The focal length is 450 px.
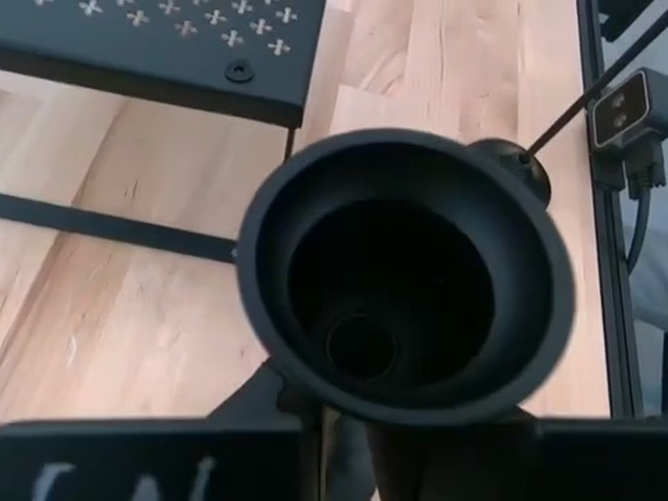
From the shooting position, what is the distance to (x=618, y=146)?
32.8cm

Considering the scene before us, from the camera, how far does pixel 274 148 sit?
298 millimetres

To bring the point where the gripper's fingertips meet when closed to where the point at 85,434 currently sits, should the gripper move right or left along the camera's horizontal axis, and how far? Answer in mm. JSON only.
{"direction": "left", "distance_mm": 21}

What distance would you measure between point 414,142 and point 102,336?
8.37 inches

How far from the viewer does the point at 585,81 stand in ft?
1.280

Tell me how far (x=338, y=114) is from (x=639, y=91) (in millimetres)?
204

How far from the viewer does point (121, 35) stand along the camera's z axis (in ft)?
0.458

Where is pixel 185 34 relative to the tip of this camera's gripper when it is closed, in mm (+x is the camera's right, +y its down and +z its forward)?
(-51, -92, 36)

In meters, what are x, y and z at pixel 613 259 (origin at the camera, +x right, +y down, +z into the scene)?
(0.190, 0.006, 0.320)

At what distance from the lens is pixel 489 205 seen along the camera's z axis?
0.079m

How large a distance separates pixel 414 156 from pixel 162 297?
0.202 metres

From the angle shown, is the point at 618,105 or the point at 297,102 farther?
the point at 618,105

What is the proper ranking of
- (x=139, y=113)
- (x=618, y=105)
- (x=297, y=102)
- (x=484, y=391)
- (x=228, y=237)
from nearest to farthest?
(x=484, y=391)
(x=297, y=102)
(x=228, y=237)
(x=139, y=113)
(x=618, y=105)

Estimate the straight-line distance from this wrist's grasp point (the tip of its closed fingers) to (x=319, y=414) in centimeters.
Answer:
4.5

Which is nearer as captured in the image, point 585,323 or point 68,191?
point 68,191

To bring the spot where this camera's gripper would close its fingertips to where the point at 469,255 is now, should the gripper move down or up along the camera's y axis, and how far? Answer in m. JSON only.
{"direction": "up", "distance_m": 0.019}

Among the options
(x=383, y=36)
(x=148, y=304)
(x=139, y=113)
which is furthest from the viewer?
(x=383, y=36)

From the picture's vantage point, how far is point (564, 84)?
1.269ft

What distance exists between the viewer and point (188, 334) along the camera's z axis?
9.36 inches

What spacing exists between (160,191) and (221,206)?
0.038 m

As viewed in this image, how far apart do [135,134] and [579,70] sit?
1.196 feet

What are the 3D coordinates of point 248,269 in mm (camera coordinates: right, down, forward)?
(-12, 3, 64)

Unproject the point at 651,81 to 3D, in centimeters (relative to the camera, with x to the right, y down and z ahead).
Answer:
(21.4, -11.4, 31.9)

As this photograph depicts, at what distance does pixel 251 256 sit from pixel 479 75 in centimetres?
35.8

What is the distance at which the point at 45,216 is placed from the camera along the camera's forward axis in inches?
9.70

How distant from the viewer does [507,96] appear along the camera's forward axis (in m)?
0.366

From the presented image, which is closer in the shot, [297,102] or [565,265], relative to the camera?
[565,265]
